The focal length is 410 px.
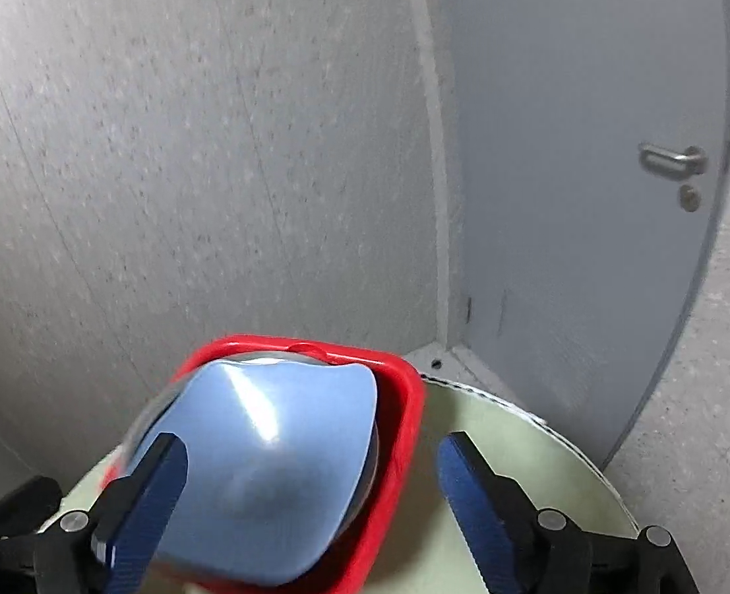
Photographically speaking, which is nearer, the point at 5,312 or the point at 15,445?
the point at 5,312

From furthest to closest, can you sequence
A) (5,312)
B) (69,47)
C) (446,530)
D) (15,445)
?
(15,445) > (5,312) > (69,47) > (446,530)

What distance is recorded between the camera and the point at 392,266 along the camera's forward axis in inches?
61.51

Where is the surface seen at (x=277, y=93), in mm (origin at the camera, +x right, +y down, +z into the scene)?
(-234, -598, 1059)

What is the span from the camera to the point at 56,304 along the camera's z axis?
1.023 m

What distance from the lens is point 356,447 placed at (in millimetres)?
245

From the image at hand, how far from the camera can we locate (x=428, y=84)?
122.9 centimetres

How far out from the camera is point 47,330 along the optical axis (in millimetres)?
1043

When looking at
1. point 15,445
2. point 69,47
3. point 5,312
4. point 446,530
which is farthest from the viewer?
point 15,445

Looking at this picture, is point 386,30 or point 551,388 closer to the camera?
point 386,30

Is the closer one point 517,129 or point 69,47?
point 69,47

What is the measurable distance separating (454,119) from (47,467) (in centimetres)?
218.9

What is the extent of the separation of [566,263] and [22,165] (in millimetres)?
1554

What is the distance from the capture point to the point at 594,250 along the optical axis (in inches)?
37.08

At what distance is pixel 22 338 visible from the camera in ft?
3.285

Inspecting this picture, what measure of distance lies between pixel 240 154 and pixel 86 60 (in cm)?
54.4

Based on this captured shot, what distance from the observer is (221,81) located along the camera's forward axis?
37.95 inches

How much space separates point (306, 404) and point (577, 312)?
102.5 cm

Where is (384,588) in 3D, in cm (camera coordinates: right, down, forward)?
(2.1, 20.6, 23.7)

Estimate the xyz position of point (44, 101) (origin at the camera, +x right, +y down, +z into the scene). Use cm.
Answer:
(-81.8, -55.6, 73.5)

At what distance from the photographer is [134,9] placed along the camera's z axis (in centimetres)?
73.6

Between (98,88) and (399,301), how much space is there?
4.370 feet

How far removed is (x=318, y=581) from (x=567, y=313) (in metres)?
1.128
